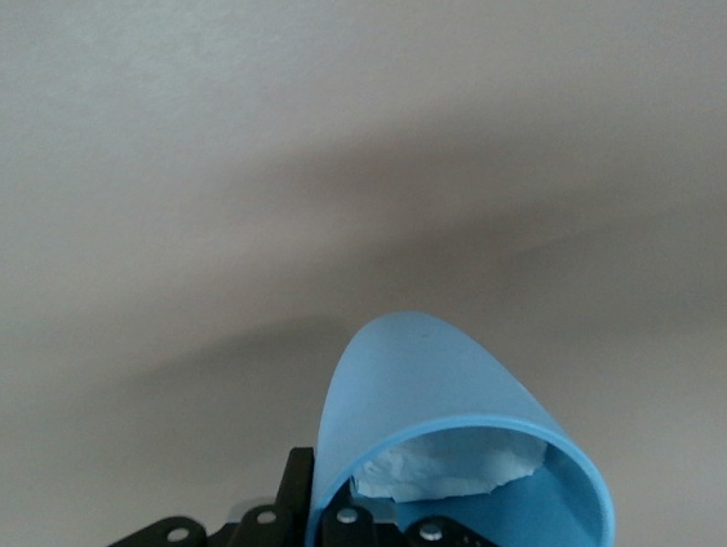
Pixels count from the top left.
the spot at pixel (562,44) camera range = 240 mm.
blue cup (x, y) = (430,393)
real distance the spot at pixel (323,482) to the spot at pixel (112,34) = 209 mm.
